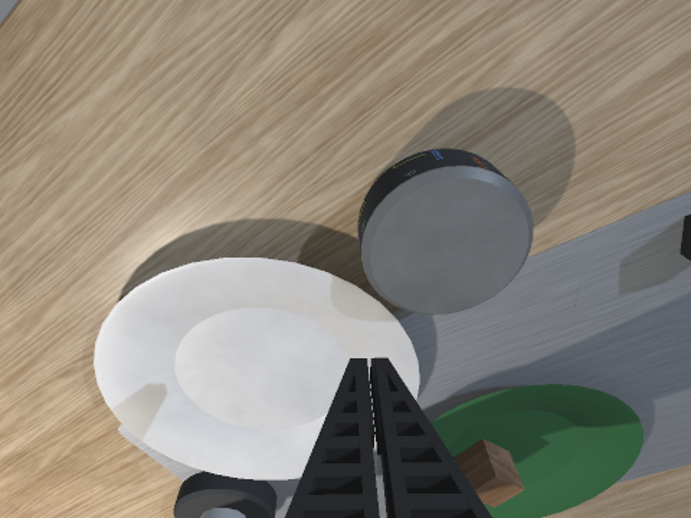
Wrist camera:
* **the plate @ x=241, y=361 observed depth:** 0.275 m
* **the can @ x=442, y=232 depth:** 0.192 m
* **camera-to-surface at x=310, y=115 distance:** 0.195 m
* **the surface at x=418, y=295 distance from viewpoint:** 0.212 m
